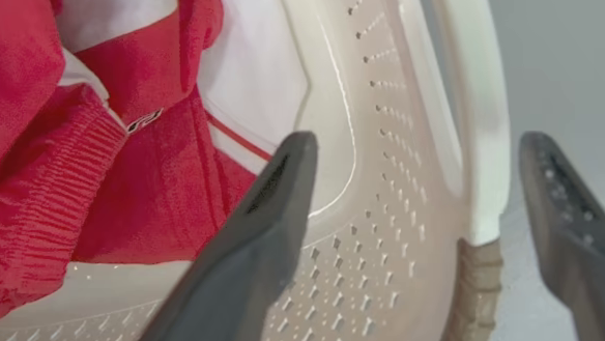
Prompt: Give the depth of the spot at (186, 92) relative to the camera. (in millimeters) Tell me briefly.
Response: From the viewpoint of this photo, the spot at (186, 92) is 257mm away.

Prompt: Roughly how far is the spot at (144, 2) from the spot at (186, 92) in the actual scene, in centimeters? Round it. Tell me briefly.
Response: The estimated distance from the spot at (186, 92) to the spot at (144, 2) is 5cm.

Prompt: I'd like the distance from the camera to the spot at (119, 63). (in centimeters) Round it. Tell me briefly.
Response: From where the picture was taken, the spot at (119, 63) is about 23cm away.

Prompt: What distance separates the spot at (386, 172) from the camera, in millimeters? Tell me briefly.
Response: From the viewpoint of this photo, the spot at (386, 172) is 259mm away.

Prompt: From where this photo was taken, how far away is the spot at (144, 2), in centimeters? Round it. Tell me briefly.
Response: Along the camera's viewing axis, the spot at (144, 2) is 23cm out.

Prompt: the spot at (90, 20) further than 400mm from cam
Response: No

